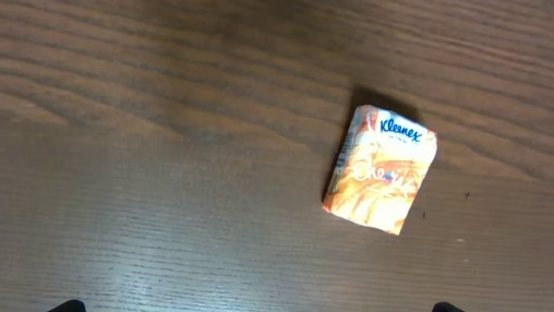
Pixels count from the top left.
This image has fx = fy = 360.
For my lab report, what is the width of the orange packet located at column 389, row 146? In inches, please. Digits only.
2.2
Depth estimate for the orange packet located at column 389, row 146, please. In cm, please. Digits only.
22.6
